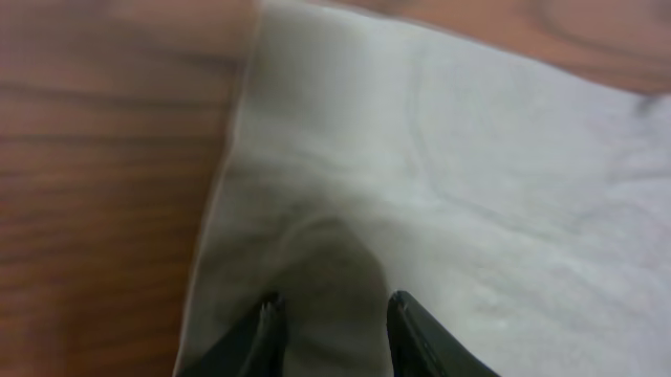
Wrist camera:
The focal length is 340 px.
### For this image, determine the depth of pixel (49, 187). Tell me briefly.
About 97 mm.

### Looking at this photo, what's the depth of pixel (646, 194)? Tell me briefly.
Looks like 155 mm.

### What is the distance between the camera and pixel (81, 272)? Tell me briefly.
Close to 92 mm.

### Work out how far pixel (203, 90) is from the camera's viewpoint. Tell me briefly.
Roughly 119 mm.

### Hey, which is nearer the camera, pixel (305, 92) or pixel (589, 117)? Tell me briefly.
Pixel (305, 92) is nearer the lens.

### does pixel (152, 281) exceed 50 mm in distance from the camera
Reply YES or NO.
YES.

### Checking: how far is pixel (646, 194) from pixel (305, 92)? Tell me briefly.
That's roughly 161 mm.

